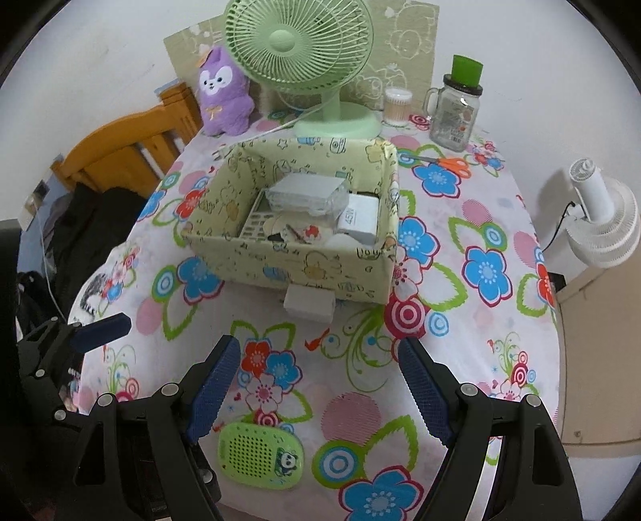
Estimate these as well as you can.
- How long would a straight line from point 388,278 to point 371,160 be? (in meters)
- roughly 0.147 m
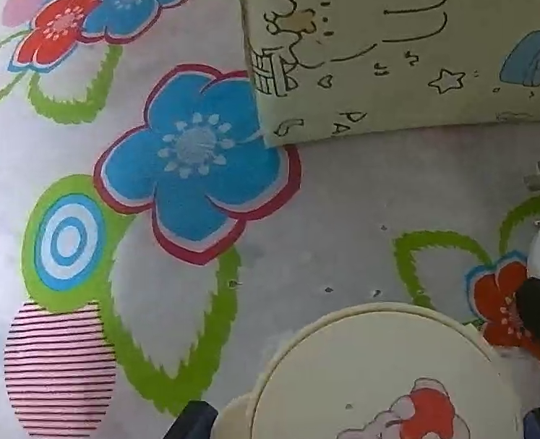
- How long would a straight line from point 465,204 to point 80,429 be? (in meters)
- roughly 0.169 m
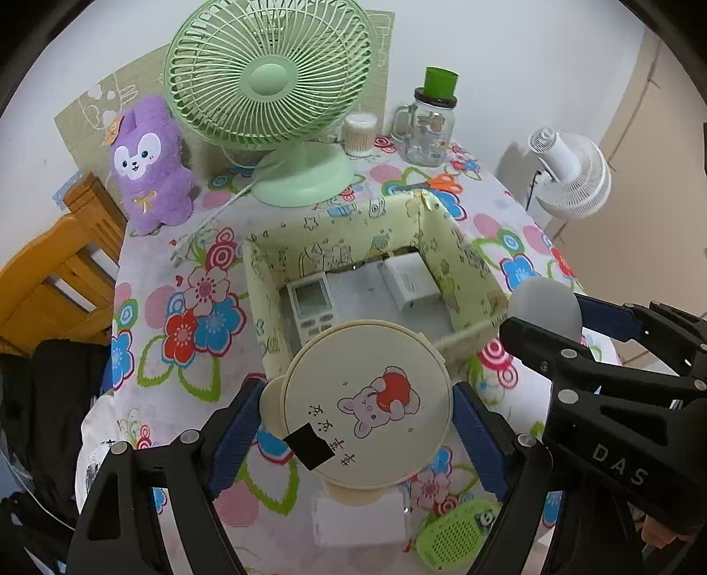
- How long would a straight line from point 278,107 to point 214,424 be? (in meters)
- roughly 0.265 m
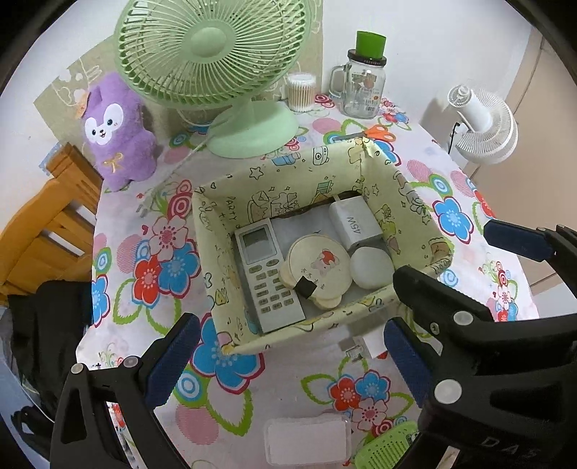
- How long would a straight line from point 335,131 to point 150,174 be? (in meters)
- roughly 0.349 m
